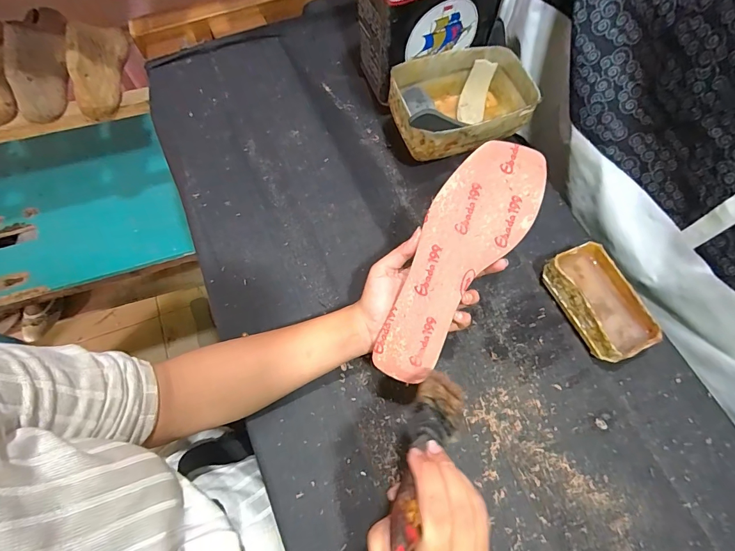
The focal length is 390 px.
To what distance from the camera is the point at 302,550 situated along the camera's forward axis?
358mm

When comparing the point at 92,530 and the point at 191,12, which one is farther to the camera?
the point at 191,12

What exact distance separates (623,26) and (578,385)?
0.490 meters

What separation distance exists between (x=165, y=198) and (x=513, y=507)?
31.37 inches

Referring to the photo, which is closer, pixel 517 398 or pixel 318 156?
pixel 517 398

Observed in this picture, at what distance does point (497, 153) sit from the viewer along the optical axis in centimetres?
35.2

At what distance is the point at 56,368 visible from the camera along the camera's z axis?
278mm

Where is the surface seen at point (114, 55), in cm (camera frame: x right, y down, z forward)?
(-39.5, -34.3, 60.6)

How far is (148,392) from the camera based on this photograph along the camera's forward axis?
33.6 centimetres

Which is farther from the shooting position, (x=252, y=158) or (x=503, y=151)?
(x=252, y=158)

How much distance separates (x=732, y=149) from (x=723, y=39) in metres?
0.122

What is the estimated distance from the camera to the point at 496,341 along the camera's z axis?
471 mm

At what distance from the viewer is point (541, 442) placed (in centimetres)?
42.2

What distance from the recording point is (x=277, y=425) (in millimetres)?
399

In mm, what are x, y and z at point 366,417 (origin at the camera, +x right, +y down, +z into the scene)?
(-1, 149, 408)

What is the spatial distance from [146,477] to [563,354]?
0.420m

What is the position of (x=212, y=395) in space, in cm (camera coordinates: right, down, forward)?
(-14.3, 11.1, 35.8)

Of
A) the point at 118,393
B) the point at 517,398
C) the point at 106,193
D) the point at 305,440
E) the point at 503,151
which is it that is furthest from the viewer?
the point at 106,193

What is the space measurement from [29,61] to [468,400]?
2.416 ft

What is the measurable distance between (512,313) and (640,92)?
14.70 inches

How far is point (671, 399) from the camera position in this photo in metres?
0.416

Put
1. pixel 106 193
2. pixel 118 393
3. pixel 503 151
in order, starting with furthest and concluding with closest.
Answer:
pixel 106 193
pixel 503 151
pixel 118 393

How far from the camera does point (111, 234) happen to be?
0.763m
